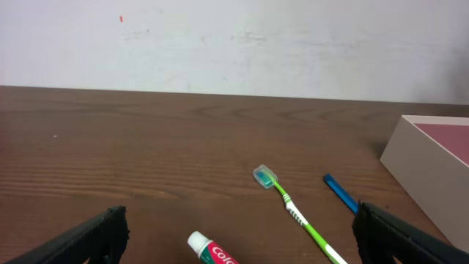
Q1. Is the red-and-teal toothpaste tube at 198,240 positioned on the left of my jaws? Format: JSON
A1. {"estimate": true}

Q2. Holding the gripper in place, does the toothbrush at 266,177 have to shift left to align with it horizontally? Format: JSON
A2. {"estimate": true}

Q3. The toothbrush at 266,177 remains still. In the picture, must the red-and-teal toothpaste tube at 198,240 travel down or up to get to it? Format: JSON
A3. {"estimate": "up"}

